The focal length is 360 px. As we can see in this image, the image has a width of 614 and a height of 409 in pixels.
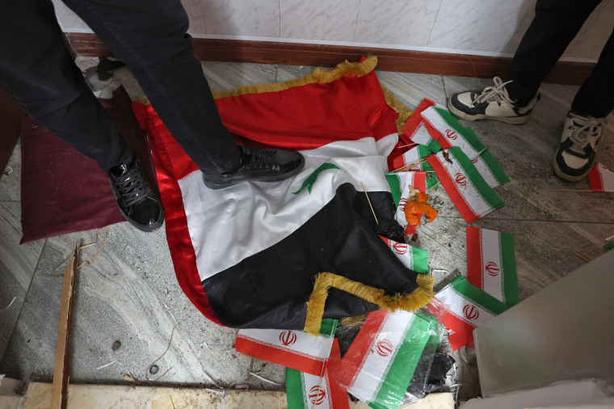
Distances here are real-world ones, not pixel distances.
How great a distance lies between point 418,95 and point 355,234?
71cm

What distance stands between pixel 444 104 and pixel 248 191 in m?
0.85

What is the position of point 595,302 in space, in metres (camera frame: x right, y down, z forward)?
(0.43, 0.15, 0.54)

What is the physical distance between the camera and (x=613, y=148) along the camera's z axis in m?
1.29

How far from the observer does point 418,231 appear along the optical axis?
111cm

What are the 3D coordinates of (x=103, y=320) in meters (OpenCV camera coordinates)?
(-0.55, 0.31, 0.97)

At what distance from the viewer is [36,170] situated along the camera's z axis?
3.88 feet

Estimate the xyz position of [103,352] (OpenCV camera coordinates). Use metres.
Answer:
(-0.53, 0.39, 0.93)

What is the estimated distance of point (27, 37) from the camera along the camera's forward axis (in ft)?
2.12

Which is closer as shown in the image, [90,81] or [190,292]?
[190,292]

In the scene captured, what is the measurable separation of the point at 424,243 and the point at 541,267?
1.15 feet

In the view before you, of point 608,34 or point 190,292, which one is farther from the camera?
point 608,34

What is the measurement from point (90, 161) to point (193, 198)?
417 mm

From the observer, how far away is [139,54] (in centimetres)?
62

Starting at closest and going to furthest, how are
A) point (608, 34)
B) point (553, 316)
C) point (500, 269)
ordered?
point (553, 316)
point (500, 269)
point (608, 34)

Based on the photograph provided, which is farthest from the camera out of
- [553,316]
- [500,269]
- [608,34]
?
[608,34]

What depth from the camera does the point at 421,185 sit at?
116cm

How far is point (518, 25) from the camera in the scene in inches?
50.6

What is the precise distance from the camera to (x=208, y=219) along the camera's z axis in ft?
3.48

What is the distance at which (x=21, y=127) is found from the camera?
1259 millimetres

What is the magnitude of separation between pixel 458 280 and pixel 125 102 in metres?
1.28

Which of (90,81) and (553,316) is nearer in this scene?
(553,316)

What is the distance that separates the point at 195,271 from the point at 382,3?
109 centimetres
